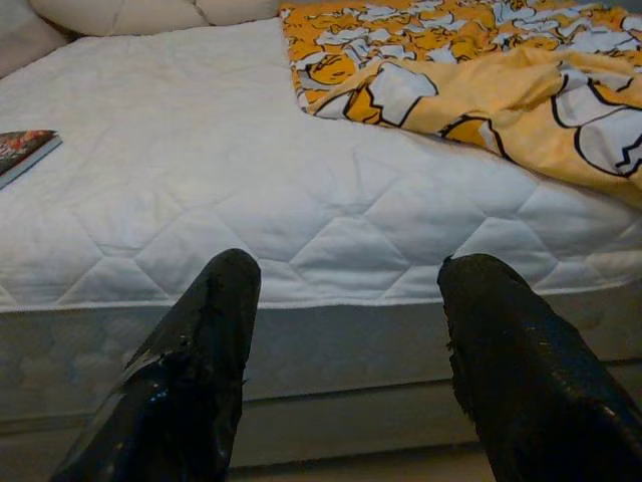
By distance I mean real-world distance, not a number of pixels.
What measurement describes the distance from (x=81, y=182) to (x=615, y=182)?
68.8 centimetres

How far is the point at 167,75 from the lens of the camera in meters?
0.937

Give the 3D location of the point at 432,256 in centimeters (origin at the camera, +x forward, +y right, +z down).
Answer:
(50.5, 13.8, 2.3)

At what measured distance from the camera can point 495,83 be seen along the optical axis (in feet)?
2.021

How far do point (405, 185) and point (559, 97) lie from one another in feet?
0.849

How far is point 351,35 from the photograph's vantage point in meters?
1.068

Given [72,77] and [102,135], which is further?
[72,77]

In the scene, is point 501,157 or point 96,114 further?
point 96,114

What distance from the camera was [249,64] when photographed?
0.954 metres

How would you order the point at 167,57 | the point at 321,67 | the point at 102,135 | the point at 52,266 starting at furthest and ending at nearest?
the point at 167,57 → the point at 321,67 → the point at 102,135 → the point at 52,266

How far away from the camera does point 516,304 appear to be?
0.242 ft

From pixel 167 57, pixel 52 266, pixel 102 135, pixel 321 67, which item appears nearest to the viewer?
pixel 52 266

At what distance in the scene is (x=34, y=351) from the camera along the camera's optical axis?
0.520m

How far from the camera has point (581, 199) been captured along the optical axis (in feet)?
1.640

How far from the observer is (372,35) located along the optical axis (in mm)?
1059

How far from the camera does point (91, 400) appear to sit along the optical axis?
590mm

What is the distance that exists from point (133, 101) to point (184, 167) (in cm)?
33.4

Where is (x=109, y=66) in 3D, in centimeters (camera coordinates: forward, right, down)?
(102.8, -53.6, -43.4)

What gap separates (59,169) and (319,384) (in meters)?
0.504

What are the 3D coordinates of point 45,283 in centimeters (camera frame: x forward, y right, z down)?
(48.0, -32.5, 5.3)

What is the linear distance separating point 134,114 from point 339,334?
0.559 m

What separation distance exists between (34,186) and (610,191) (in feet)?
2.470

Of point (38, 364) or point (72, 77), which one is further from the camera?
point (72, 77)
